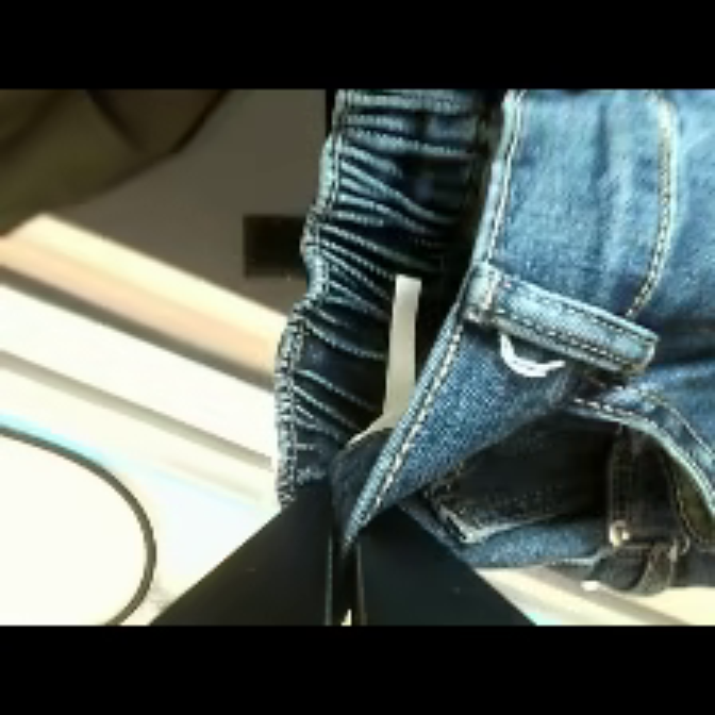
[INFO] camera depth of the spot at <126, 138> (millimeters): 272
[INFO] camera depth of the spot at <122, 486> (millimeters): 315
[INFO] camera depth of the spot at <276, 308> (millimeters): 290
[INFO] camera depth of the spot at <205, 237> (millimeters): 283
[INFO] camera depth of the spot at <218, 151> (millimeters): 273
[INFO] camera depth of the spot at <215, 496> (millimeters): 316
